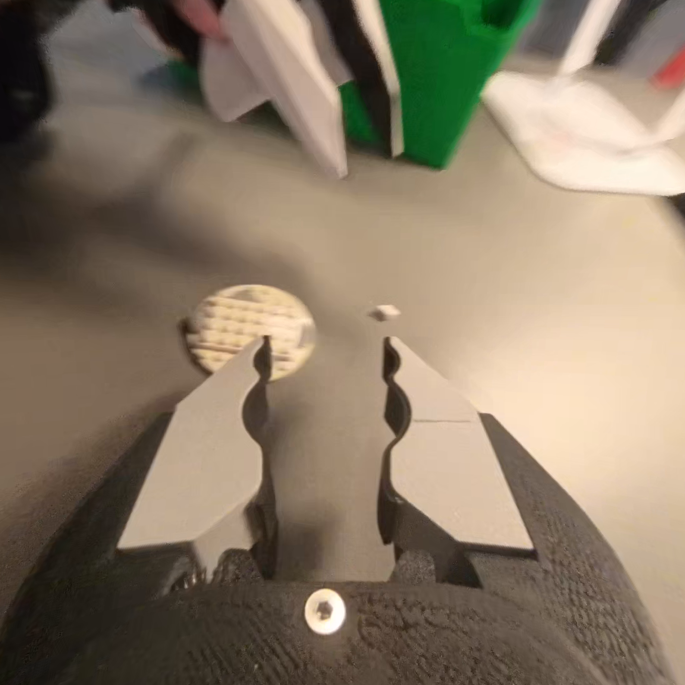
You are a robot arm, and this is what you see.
Tell me the distance between the camera and the surface at column 477, row 160.
1) 8.8 inches 2) 13.5 inches
Answer: 2) 13.5 inches
Tell me how far it is between the surface at column 638, row 237 and the surface at column 286, row 441.
1) 23.1 inches 2) 13.7 inches 3) 39.0 inches
Answer: 2) 13.7 inches
How much distance separates the camera from the surface at column 422, row 235?
1) 5.5 inches 2) 10.5 inches
Answer: 2) 10.5 inches
